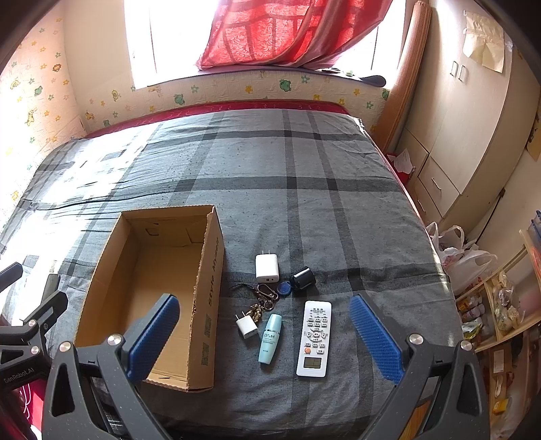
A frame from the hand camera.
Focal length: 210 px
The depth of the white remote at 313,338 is 0.305 m.
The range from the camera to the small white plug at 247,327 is 0.318 m.
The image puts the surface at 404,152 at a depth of 1.166 m.
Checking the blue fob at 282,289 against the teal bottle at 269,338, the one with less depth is the teal bottle.
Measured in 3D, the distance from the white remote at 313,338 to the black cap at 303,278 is 0.108 m.
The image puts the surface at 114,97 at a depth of 0.966 m.
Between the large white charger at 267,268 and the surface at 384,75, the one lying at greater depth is the surface at 384,75.
